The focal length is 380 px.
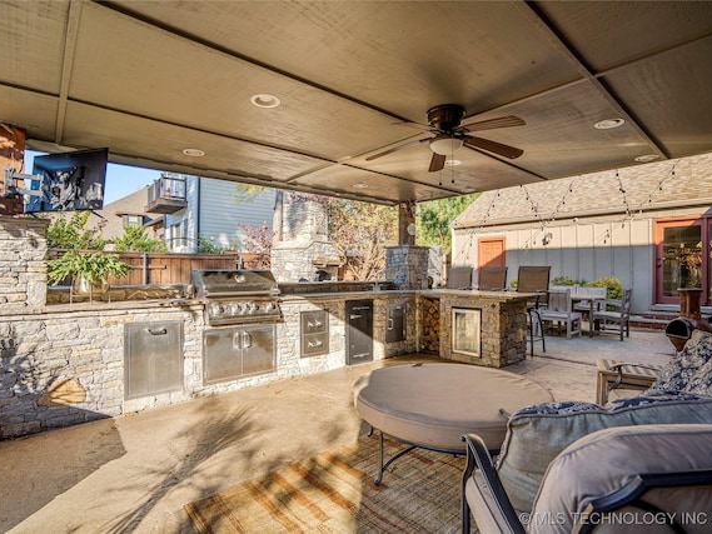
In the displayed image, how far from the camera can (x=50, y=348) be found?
323cm

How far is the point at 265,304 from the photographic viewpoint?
14.6 ft

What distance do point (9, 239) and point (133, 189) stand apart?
60.9ft

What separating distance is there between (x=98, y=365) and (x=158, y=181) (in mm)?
10839

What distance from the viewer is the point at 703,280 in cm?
838

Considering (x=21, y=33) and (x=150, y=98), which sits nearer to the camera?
(x=21, y=33)

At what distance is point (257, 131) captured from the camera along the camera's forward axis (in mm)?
3814

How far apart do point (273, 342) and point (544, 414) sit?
3820 millimetres

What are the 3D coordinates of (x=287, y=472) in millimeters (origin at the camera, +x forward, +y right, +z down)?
(2558, -470, 1394)

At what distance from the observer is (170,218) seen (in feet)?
47.8

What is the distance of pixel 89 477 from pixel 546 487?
2895mm

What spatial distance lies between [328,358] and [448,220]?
1063 cm

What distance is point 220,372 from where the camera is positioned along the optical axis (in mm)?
4123

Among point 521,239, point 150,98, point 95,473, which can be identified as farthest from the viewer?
point 521,239

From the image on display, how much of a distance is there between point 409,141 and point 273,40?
6.72 ft

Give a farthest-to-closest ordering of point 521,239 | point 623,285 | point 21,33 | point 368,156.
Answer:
point 521,239 > point 623,285 > point 368,156 > point 21,33

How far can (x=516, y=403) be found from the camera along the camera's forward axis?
2.33m

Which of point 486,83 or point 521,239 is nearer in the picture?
point 486,83

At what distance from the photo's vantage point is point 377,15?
6.87 ft

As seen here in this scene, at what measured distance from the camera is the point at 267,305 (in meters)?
4.47

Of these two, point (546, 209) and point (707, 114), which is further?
point (546, 209)

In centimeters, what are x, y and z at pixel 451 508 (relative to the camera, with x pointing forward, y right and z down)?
(219, 55, 139)

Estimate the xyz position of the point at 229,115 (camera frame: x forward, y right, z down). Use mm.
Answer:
(3405, -1150, -1373)
